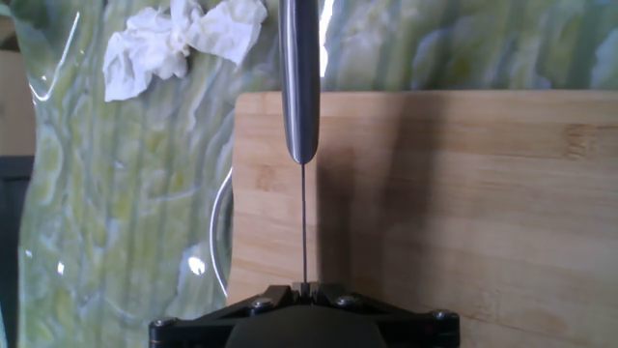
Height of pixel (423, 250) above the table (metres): 0.020
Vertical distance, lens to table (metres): 0.299
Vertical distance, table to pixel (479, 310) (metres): 0.020
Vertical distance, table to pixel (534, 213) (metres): 0.020
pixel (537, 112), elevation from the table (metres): 0.018
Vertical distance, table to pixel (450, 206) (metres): 0.019
